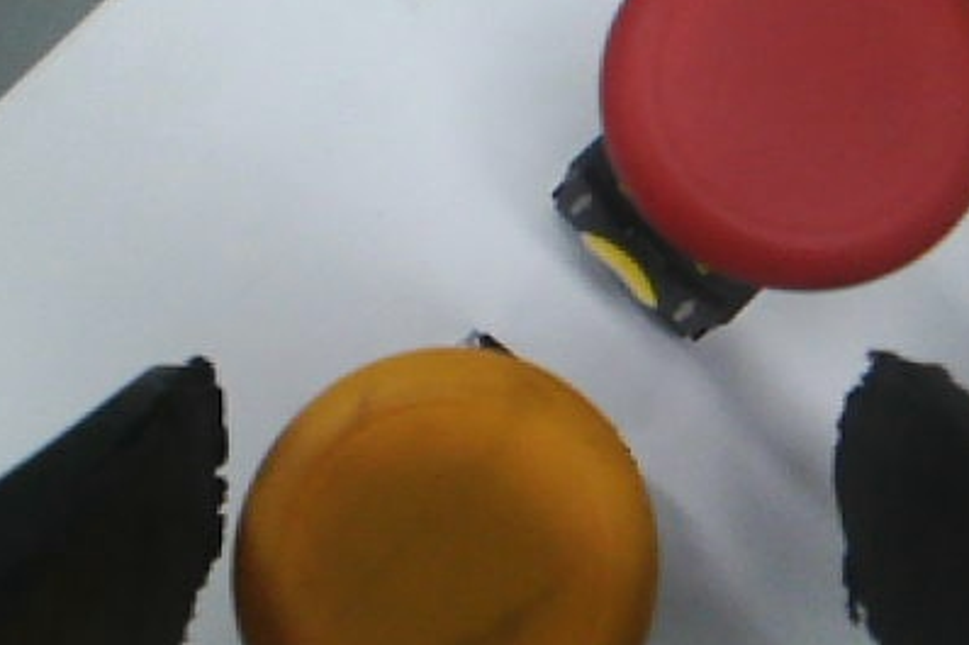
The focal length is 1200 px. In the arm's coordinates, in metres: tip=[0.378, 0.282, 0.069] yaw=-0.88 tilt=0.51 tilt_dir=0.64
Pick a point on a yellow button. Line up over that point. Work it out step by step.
Yellow button: pixel (449, 539)
Where the gripper would land: (531, 513)
Gap right in the image ≈ -0.008 m
Gap up in the image ≈ -0.001 m
Image right, in the arm's axes = (cos(yaw), sin(yaw)) = (cos(-0.88), sin(-0.88)) = (0.637, -0.771)
Image up, in the arm's axes = (-sin(yaw), cos(yaw)) = (0.771, 0.637)
Move = gap right × image right + gap up × image up = -0.008 × (0.637, -0.771) + (-0.001) × (0.771, 0.637) = (-0.006, 0.006) m
New position = tip + move = (0.378, 0.282) + (-0.006, 0.006) = (0.372, 0.288) m
Length of the move = √((-0.006)² + 0.006²) = 0.008 m
Lined up before the move (within 0.02 m)? 0.008 < 0.02, so yes
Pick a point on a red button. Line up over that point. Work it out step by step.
Red button: pixel (807, 98)
Where the gripper would land: (531, 513)
Gap right in the image ≈ 0.024 m
Gap up in the image ≈ 0.040 m
Image right, in the arm's axes = (cos(yaw), sin(yaw)) = (cos(-0.88), sin(-0.88)) = (0.637, -0.771)
Image up, in the arm's axes = (-sin(yaw), cos(yaw)) = (0.771, 0.637)
Move = gap right × image right + gap up × image up = 0.024 × (0.637, -0.771) + 0.040 × (0.771, 0.637) = (0.046, 0.007) m
New position = tip + move = (0.378, 0.282) + (0.046, 0.007) = (0.424, 0.289) m
Length of the move = √(0.046² + 0.007²) = 0.047 m
Lined up before the move (within 0.02 m)? 0.047 ≥ 0.02, so no
